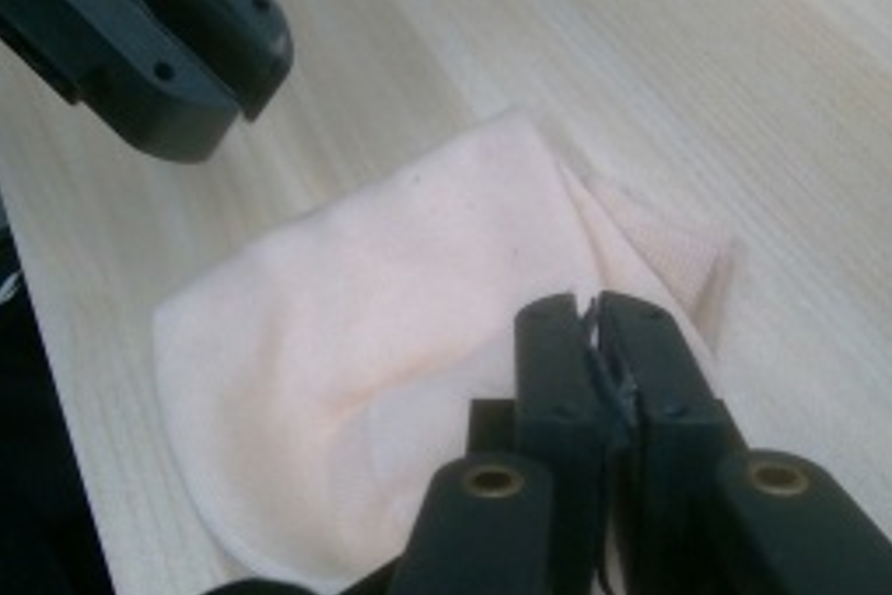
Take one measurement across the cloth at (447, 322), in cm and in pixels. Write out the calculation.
True size ≈ 10.2 cm
Edges: (186, 483), (642, 203)
Size in pixels = √((642 - 186)² + (483 - 203)²) = 535 px
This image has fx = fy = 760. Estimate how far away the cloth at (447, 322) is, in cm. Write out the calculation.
Depth = focal length · true size / size in pixels = 760 · 10.2 / 535 = 14.5 cm
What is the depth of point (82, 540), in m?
0.230
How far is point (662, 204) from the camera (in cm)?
16.1
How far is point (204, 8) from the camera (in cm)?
12.5
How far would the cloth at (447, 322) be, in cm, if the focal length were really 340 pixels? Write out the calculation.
Depth = focal length · true size / size in pixels = 340 · 10.2 / 535 = 6.5 cm
